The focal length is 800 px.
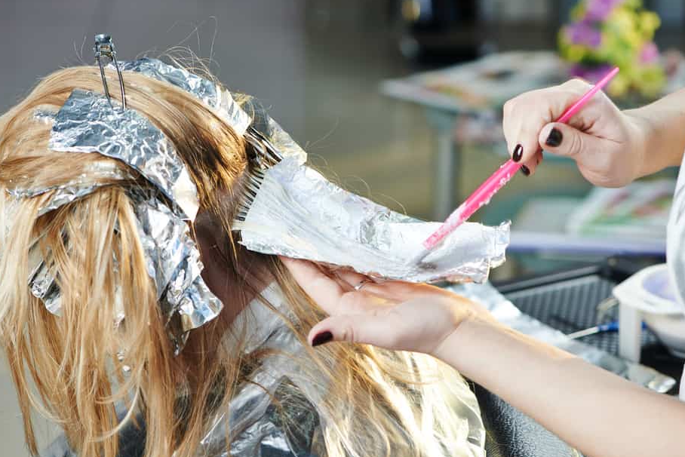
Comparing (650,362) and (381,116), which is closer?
(650,362)

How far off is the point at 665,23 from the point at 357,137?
3.36 meters

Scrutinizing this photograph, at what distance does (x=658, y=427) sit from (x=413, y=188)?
276 centimetres

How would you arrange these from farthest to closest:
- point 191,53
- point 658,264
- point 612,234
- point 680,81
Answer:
point 680,81, point 612,234, point 658,264, point 191,53

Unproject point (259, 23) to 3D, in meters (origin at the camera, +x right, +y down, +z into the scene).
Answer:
(-0.62, -1.54, 6.01)

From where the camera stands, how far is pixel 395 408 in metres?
0.89

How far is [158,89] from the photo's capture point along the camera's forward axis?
2.74 feet

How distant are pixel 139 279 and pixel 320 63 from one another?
4.62 m

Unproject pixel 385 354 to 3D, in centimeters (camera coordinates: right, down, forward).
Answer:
(5, 15, 95)

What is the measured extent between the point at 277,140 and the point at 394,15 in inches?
233

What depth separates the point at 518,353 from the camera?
0.69 m

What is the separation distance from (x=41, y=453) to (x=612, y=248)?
4.09 feet

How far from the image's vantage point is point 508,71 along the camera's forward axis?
2.92 meters

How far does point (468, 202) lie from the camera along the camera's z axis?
2.49 ft

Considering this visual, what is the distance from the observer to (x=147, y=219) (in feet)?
2.48

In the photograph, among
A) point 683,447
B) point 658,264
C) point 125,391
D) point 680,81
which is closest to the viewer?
point 683,447

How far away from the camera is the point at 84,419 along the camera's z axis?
0.88 metres

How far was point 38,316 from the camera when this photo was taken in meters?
0.87

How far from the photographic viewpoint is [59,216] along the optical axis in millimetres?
775

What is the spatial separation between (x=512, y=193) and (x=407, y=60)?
2.44 m

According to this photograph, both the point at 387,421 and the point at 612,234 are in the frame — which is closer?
the point at 387,421

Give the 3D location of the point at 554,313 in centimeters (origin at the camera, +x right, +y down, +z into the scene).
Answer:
(32, 13, 119)

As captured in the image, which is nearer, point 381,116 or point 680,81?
point 680,81
